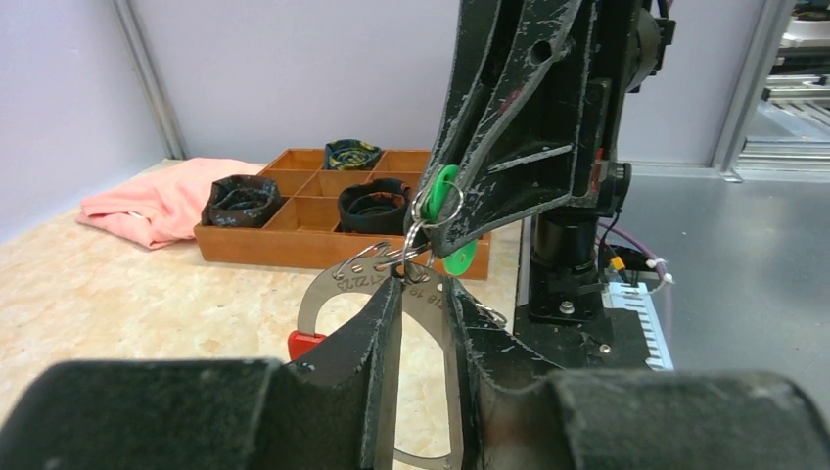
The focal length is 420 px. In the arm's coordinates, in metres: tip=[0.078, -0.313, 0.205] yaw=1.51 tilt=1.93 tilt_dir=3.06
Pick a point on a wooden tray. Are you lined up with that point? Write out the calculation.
Wooden tray: pixel (300, 240)
Spot straight below the gripper: (421, 290)
Gap right in the image ≈ -0.146 m
Gap up in the image ≈ 0.292 m
Image right, in the arm's axes = (cos(yaw), sin(yaw)) = (cos(1.51), sin(1.51)) = (0.061, 0.998)
Image up, in the arm's axes = (-sin(yaw), cos(yaw)) = (-0.998, 0.061)
Move = gap right * image right + gap up * image up = -0.146 * (0.061, 0.998) + 0.292 * (-0.998, 0.061) = (-0.300, -0.128) m
Goal = tip + move = (0.078, -0.313) + (-0.300, -0.128) = (-0.222, -0.441) m
Distance to move = sqrt((-0.300)^2 + (-0.128)^2) = 0.326 m
Lined up (within 0.02 m)? 0.326 >= 0.02, so no
